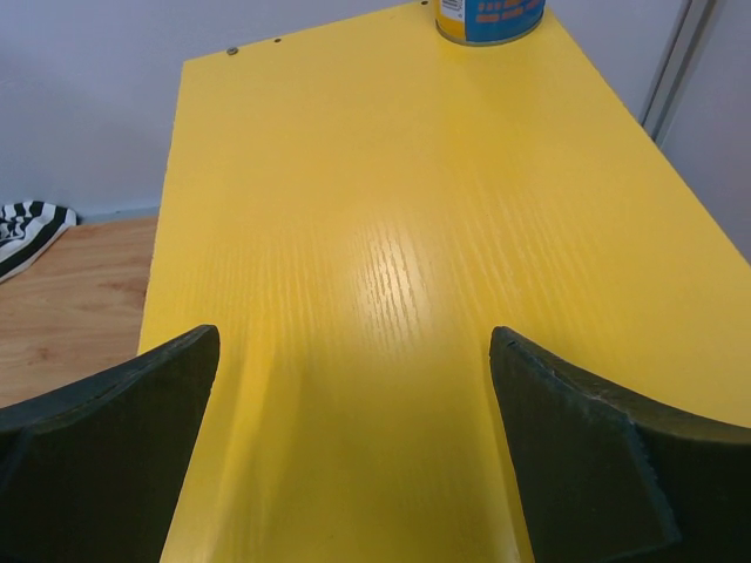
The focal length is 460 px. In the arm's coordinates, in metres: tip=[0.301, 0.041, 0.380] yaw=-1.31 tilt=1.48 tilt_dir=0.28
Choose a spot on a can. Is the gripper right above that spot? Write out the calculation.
Can: at (471, 22)
Spot straight below the gripper: (365, 366)
Gap right in the picture ≈ 0.061 m
Gap up in the picture ≈ 0.195 m
Picture right, in the arm's axes = (cos(yaw), sin(yaw)) = (cos(-1.31), sin(-1.31)) = (0.258, -0.966)
Picture up, in the arm's axes = (-sin(yaw), cos(yaw)) = (0.966, 0.258)
Move = gap right × picture right + gap up × picture up = 0.061 × (0.258, -0.966) + 0.195 × (0.966, 0.258) = (0.204, -0.009) m
Target = tip + move = (0.301, 0.041) + (0.204, -0.009) = (0.505, 0.032) m
Distance to move = √(0.204² + (-0.009)²) = 0.204 m
Lined up (within 0.02 m)? 0.204 ≥ 0.02, so no
